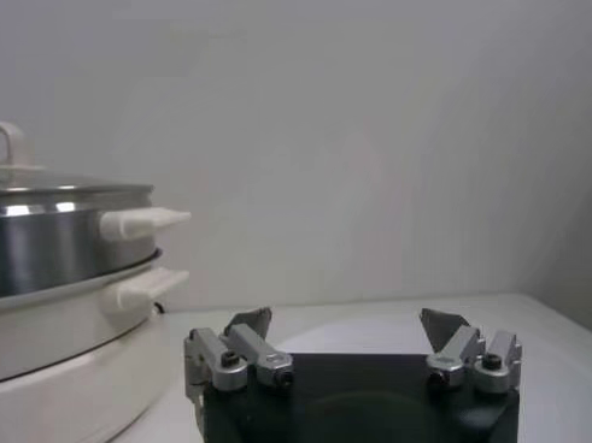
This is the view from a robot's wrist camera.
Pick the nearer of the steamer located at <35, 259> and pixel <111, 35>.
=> The steamer located at <35, 259>
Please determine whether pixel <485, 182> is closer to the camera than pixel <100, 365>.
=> No
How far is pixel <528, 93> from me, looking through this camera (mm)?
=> ~627 millimeters
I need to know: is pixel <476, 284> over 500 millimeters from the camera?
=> Yes
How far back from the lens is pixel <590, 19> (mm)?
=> ~605 millimeters
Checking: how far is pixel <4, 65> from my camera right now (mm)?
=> ~694 millimeters
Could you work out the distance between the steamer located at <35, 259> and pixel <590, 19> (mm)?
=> ~817 millimeters
